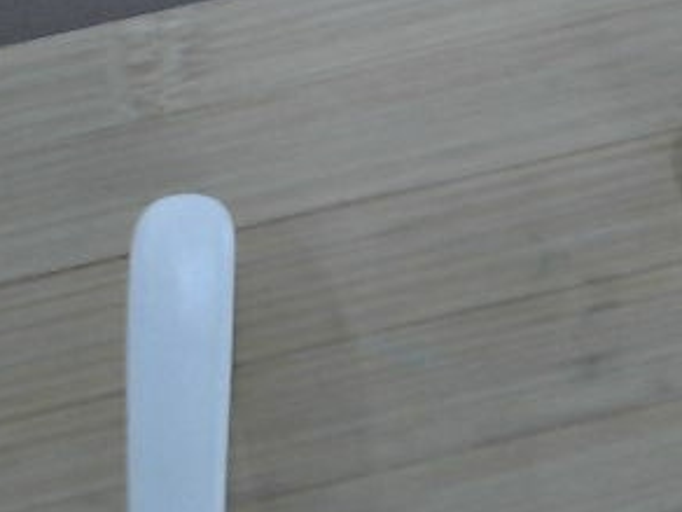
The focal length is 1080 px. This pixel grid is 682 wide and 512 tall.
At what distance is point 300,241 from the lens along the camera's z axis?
0.185 metres

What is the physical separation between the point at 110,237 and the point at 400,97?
0.056 m

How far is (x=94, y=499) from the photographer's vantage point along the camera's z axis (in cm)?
18.0

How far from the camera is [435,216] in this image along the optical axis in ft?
0.613

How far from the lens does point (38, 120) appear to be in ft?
0.599

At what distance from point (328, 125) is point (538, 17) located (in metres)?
0.042

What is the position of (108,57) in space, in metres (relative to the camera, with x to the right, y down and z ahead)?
(-0.040, -0.035, 0.184)

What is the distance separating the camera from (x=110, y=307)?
18.2 cm

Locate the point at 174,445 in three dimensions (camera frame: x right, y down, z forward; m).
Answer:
(-0.026, 0.029, 0.170)

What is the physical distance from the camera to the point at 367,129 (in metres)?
0.187

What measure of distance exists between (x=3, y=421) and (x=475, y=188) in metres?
0.089

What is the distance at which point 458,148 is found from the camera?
188 mm

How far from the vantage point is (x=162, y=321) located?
16.8cm

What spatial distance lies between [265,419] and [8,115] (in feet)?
0.223

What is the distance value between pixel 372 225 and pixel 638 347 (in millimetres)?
49

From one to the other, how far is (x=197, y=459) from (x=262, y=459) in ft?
0.049

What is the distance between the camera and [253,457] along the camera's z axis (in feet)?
0.598

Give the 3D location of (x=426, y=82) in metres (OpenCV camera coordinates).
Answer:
(0.015, -0.030, 0.188)
